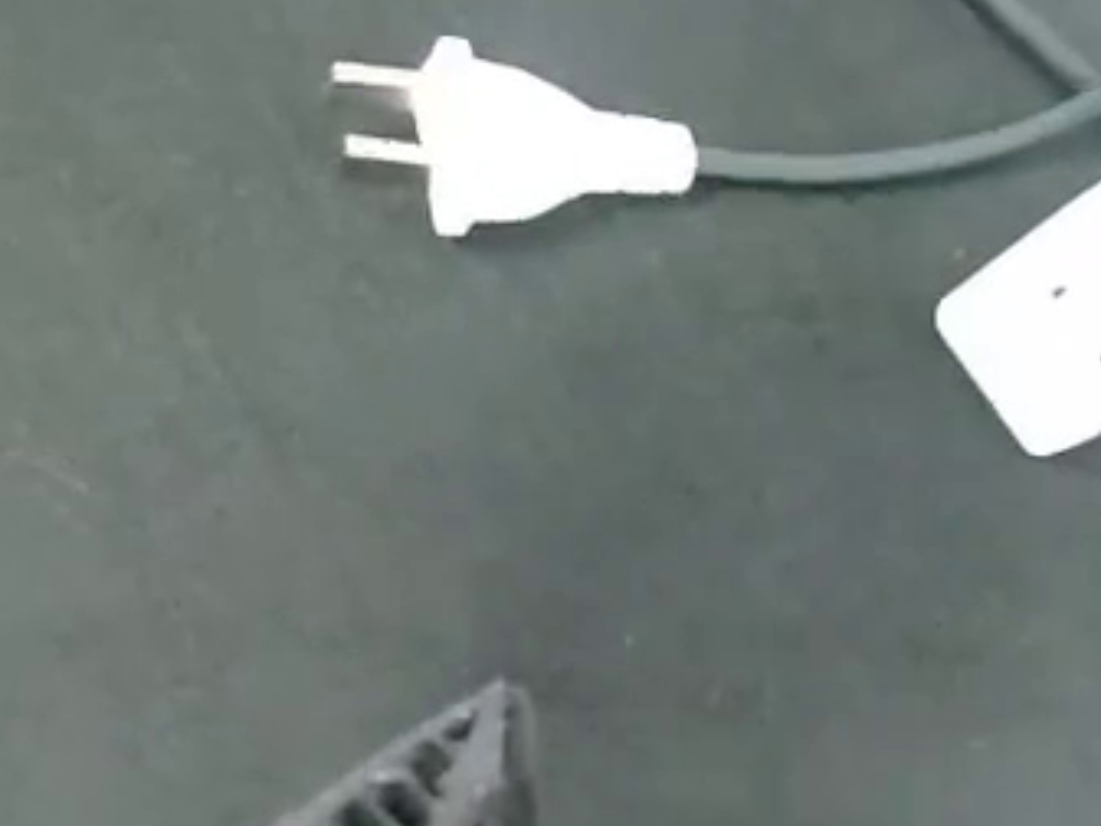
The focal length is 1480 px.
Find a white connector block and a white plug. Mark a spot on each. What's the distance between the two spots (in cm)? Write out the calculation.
White connector block: at (1096, 313), depth ≈ 22.7 cm
White plug: at (506, 149), depth ≈ 20.8 cm
Offset in the image plane ≈ 9.0 cm
Depth offset = 22.7 - 20.8 = 1.9 cm
Total distance = √(offset in the image plane² + depth offset²) = √(9.0² + 1.9²) = 9.2 cm
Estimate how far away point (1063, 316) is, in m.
0.227
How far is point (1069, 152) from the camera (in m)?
0.239
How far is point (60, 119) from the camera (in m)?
0.195
